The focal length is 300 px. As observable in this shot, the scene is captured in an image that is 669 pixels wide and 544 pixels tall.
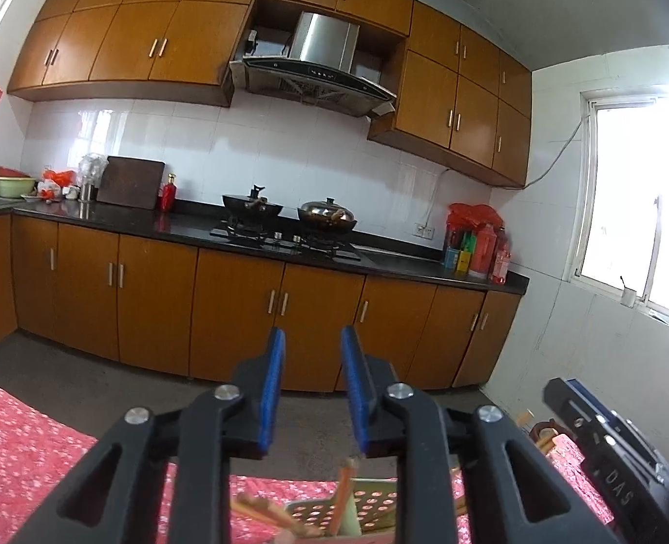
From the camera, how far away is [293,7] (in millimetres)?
1164

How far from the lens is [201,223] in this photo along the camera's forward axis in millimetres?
1418

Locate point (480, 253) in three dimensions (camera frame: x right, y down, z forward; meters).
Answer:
(0.950, -0.112, 1.785)

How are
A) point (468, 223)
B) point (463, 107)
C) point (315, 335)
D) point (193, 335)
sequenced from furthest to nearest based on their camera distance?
point (468, 223) → point (463, 107) → point (315, 335) → point (193, 335)

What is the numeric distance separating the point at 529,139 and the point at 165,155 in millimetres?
2458

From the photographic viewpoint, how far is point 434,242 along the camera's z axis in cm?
207.1

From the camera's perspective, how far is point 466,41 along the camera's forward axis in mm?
1386

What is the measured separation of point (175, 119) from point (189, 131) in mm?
134

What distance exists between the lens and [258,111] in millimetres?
1562

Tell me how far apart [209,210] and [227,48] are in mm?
933

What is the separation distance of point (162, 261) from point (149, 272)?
8.5 centimetres

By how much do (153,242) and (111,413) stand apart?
0.774 m

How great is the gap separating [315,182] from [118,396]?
62.94 inches

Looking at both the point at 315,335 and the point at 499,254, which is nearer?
the point at 315,335

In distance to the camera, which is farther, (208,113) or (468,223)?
(468,223)

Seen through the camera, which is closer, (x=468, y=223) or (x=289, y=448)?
(x=289, y=448)

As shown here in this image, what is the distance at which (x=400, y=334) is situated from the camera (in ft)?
4.961

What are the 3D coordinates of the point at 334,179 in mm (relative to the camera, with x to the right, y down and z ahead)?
(1, -566, 1783)

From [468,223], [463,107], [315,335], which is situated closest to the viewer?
[315,335]

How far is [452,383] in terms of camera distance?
5.706ft

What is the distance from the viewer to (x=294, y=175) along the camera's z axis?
1.714 metres

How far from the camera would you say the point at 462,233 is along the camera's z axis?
195.8 centimetres

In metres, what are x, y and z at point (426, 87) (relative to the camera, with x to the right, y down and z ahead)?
(0.543, -1.036, 1.411)
